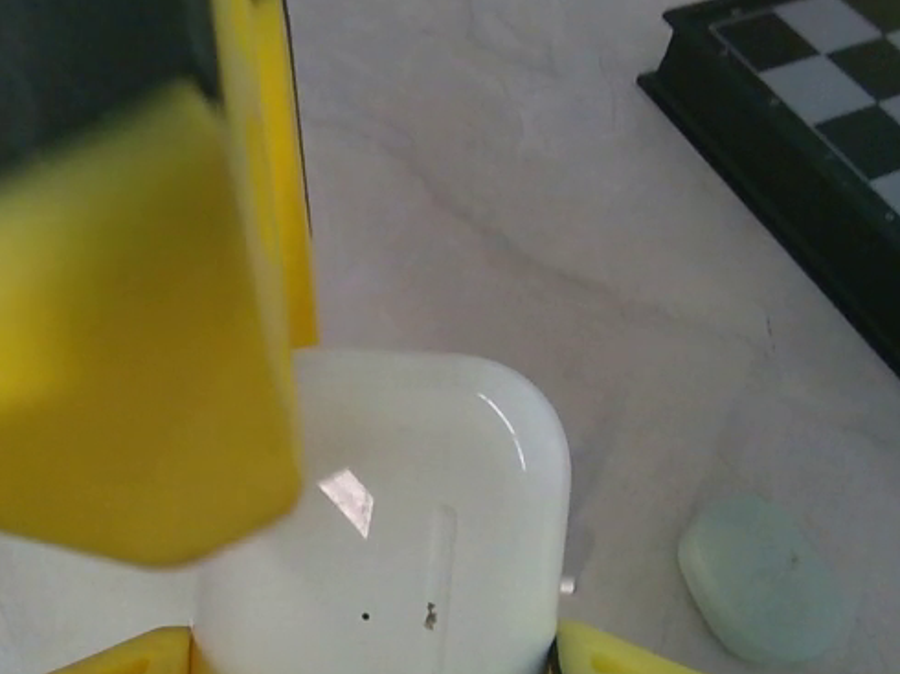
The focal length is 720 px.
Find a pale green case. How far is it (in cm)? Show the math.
Position in the image: (765, 581)
Endpoints: (705, 621), (813, 542)
Size in the image = √((813 - 705)² + (621 - 542)²) = 134 px
True size ≈ 4.8 cm
Distance from the camera = focal length × true size / size in the image = 720 × 4.8 / 134 = 25.8 cm
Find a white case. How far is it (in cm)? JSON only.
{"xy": [382, 581], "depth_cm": 8.1}
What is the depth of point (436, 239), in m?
0.357
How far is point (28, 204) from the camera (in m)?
0.036
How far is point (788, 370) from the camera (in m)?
0.323
